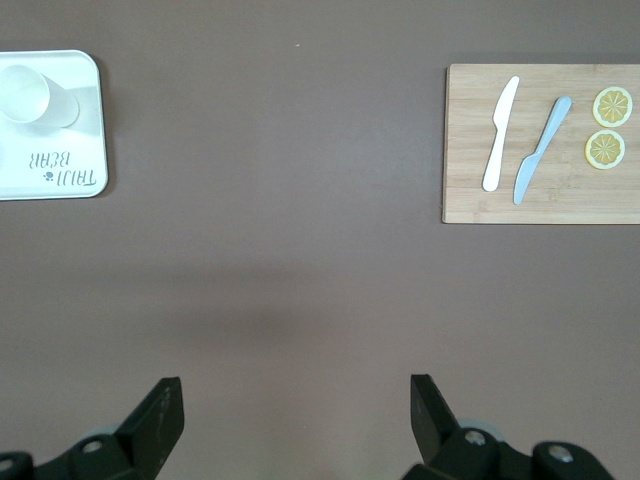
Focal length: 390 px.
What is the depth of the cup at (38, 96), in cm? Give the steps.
Actual size ≈ 7.5 cm
Edge pixels: (36, 124), (41, 74)
Size in pixels = sqrt((41 - 36)^2 + (124 - 74)^2) = 50 px
Depth = focal length * actual size / size in pixels = 390 * 7.5 / 50 = 58.5 cm
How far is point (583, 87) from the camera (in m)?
0.573
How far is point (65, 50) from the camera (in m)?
0.586
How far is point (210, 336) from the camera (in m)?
0.633
